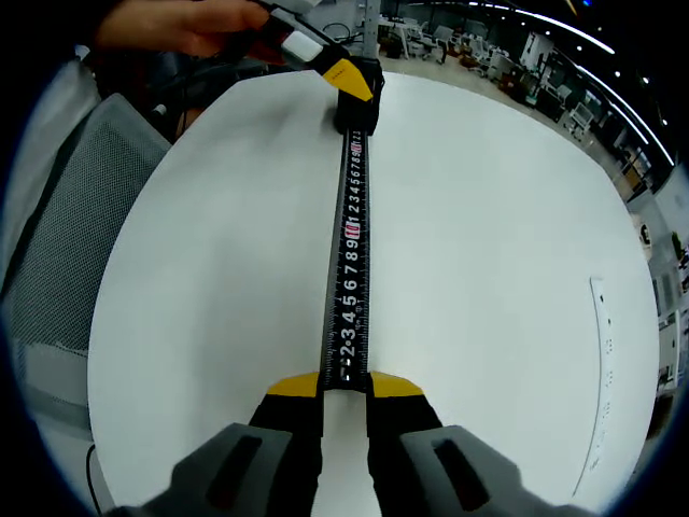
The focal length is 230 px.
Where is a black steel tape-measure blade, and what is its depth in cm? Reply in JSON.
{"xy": [346, 336], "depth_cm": 12.2}
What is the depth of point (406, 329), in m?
0.14
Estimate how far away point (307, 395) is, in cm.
8.1
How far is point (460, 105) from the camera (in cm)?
29.3
